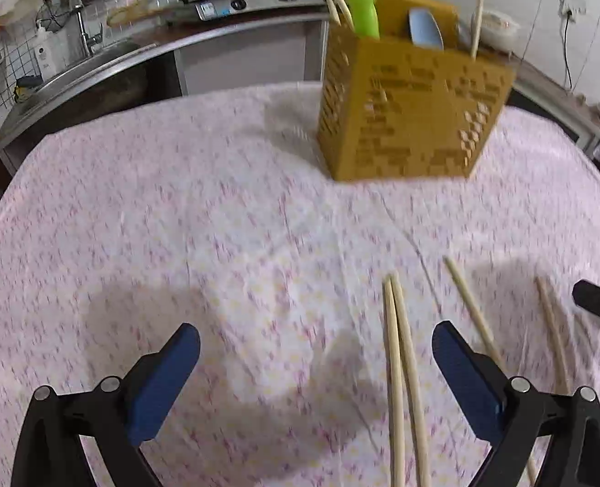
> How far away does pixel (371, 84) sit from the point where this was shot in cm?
17 centimeters
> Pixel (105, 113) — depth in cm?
64 centimeters
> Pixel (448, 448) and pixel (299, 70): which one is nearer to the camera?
pixel (448, 448)
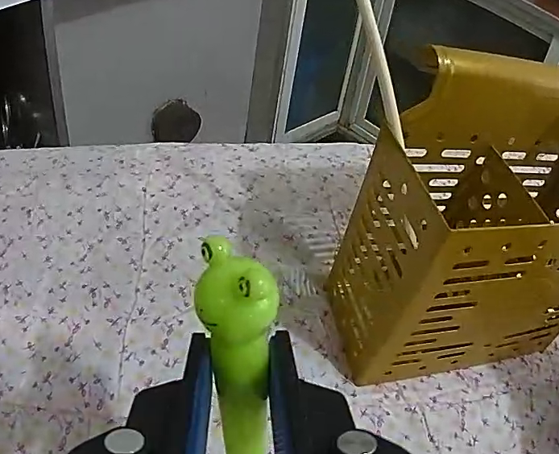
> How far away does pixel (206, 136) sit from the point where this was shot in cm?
130 centimeters
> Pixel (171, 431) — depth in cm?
8 centimeters
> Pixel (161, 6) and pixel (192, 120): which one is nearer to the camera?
pixel (161, 6)
